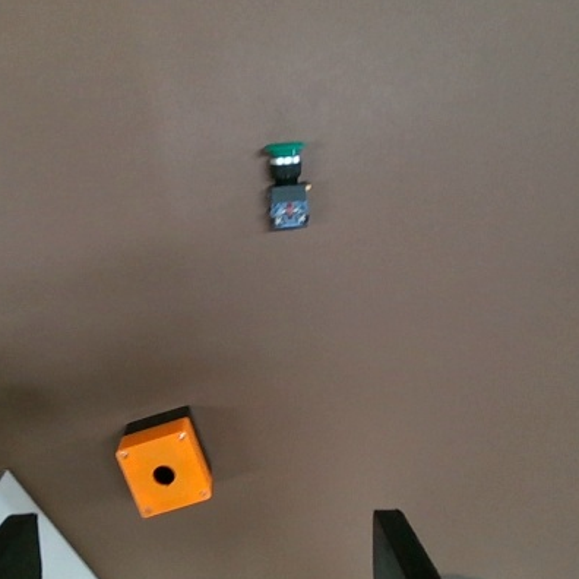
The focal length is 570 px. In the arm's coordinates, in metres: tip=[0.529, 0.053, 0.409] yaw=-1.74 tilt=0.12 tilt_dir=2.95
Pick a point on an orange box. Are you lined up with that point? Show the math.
Orange box: pixel (161, 458)
Where the gripper would land: (229, 277)
Error right in the image ~ -0.070 m
Error up in the image ~ -0.167 m
Image right, in the arm's axes = (cos(yaw), sin(yaw)) = (cos(-1.74), sin(-1.74)) = (-0.168, -0.986)
Image up, in the arm's axes = (-sin(yaw), cos(yaw)) = (0.986, -0.168)
Move = error right * image right + error up * image up = -0.070 * (-0.168, -0.986) + (-0.167) * (0.986, -0.168) = (-0.153, 0.097) m
Goal = tip + move = (0.529, 0.053) + (-0.153, 0.097) = (0.376, 0.150) m
Length of the move = sqrt((-0.153)**2 + 0.097**2) = 0.181 m
Lined up (within 0.02 m)? 0.181 >= 0.02, so no
